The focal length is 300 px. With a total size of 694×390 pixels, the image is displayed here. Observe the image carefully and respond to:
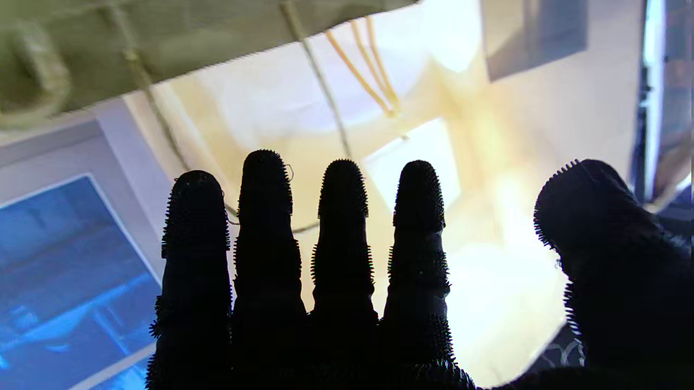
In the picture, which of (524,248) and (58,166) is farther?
(524,248)

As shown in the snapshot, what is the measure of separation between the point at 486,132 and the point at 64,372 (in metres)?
0.812

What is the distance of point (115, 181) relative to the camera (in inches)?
12.70

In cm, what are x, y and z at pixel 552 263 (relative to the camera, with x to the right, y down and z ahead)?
(58.2, 18.0, 81.7)

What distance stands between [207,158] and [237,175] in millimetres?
42

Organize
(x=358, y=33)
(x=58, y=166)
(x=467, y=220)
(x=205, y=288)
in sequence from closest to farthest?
(x=205, y=288) → (x=58, y=166) → (x=358, y=33) → (x=467, y=220)

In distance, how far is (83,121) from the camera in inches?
12.26

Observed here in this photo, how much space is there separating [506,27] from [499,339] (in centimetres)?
73.4

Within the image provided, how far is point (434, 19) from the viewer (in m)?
0.588

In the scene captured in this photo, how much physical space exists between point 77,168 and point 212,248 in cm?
32.7

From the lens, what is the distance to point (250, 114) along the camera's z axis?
417 millimetres

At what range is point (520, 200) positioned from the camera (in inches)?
29.63

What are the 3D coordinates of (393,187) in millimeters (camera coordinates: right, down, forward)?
(92, -20, 535)

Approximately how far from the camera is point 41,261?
0.295 m

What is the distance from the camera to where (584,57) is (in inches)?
30.30

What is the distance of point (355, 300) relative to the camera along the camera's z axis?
10.0cm

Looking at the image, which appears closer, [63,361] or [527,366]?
[63,361]

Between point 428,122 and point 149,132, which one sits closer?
point 149,132

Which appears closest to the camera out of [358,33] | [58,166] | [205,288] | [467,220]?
[205,288]

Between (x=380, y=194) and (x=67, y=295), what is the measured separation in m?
0.431

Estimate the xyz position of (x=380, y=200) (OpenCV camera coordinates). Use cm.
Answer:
(6.8, 0.4, 52.2)

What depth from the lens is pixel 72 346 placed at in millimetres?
310

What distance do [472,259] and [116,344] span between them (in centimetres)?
64.9
